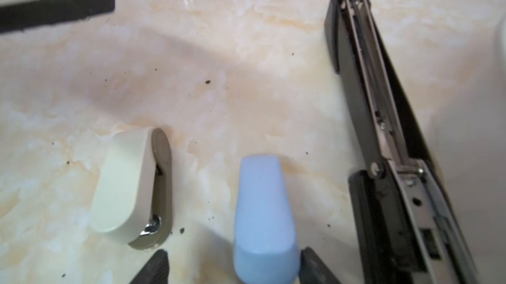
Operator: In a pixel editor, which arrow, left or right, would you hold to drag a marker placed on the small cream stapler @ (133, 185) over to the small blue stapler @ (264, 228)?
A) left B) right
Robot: B)
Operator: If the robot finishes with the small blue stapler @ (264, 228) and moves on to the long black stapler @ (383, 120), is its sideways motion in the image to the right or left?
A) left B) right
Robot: B)
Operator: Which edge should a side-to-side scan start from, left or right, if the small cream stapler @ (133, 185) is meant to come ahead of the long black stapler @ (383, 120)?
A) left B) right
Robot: A)
